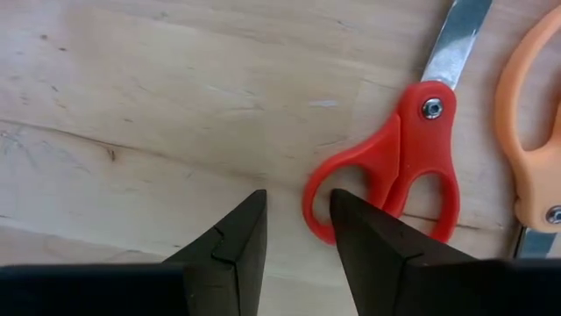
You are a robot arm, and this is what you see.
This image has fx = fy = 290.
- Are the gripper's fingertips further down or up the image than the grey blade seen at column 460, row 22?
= down
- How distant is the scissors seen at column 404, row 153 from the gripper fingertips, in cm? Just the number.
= 4.0
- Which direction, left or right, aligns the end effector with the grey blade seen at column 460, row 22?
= right
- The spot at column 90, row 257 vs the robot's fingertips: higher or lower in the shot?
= lower
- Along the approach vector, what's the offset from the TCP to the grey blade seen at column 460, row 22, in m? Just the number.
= 0.005
